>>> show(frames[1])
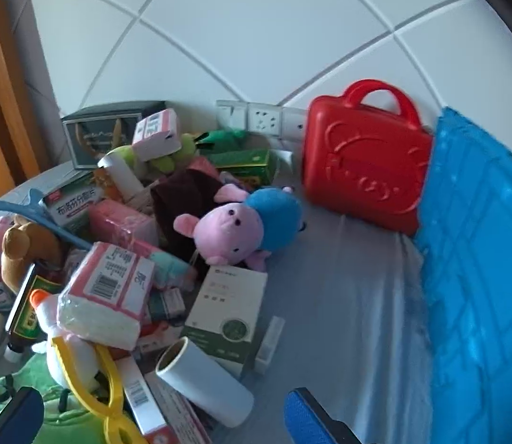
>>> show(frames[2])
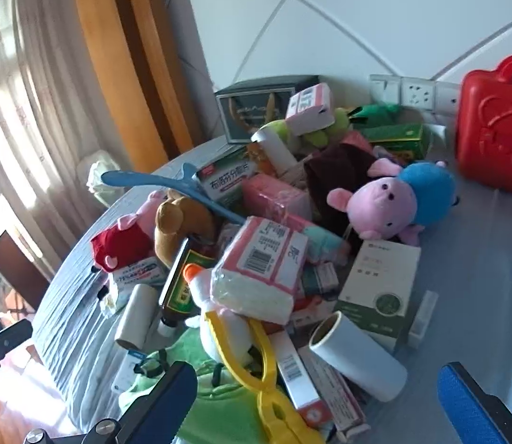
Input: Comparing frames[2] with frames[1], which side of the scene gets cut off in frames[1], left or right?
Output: left
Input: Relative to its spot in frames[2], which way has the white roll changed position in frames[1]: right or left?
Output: left
